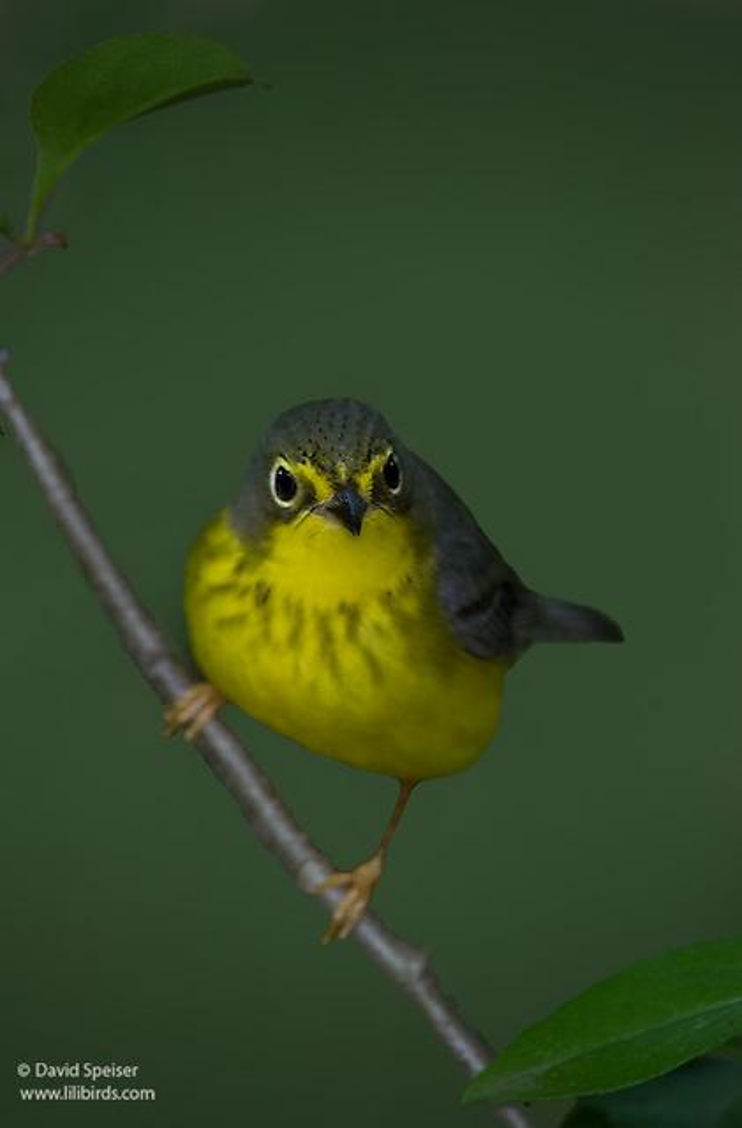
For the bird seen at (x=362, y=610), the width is 5.2 centimetres.
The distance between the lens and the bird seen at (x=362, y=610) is 36.1 centimetres.
